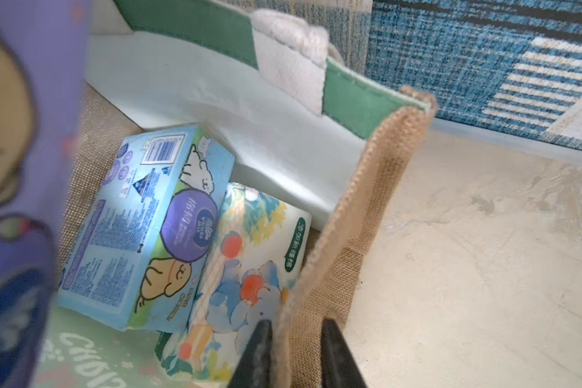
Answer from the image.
Going by the picture, should the light blue pack be shifted left or right to make it more off-centre?
left

Should someone behind the camera, looking the same way, grab the bag seen at (178, 57) with their right or left hand if they want to reach across their body?
right

